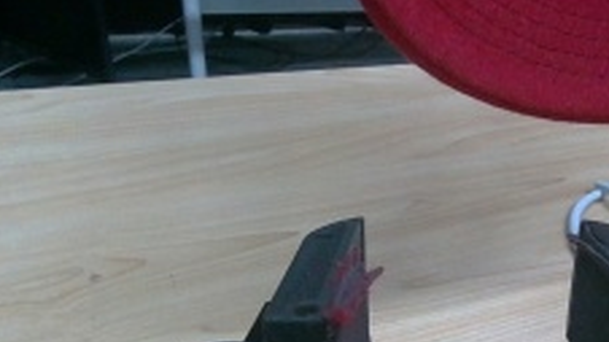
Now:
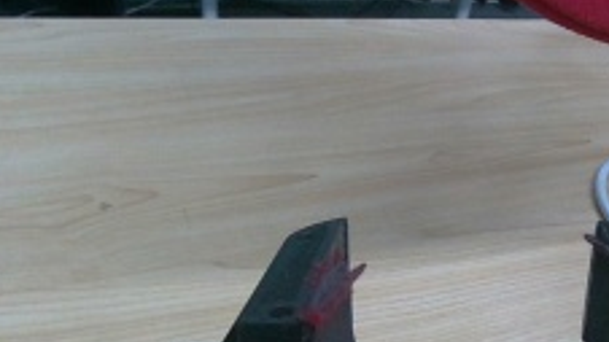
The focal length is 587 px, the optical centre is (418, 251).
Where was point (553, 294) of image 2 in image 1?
[530, 338]
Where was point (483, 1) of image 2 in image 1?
hidden
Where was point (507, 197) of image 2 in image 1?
[484, 242]
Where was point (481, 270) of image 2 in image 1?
[459, 318]
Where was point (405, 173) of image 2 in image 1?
[384, 224]
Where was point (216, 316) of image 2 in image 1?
out of view
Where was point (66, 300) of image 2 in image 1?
out of view
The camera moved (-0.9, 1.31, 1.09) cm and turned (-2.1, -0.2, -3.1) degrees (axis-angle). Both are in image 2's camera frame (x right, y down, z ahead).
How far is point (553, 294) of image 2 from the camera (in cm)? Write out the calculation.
Same point in image 1: (530, 338)
Lens distortion: small
Corrected for the turn = (530, 338) rotated by (2.1, 0.2, 3.1) degrees = (527, 322)
Parallax in y = 322 - 294 = 28 px
Pixels from centre = 322 - 251 = 71 px
Depth = (focal length · move down - pixels from centre · move ahead) / parallax = (587 · 1.31 - 71 · 1.09) / 28 = (768.97 - 77.39) / 28 = 691.58 / 28 = 24.7 cm
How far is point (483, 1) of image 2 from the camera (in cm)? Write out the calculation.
Same point in image 1: hidden, so can't triangulate
Estimated depth ≈ 226.9 cm
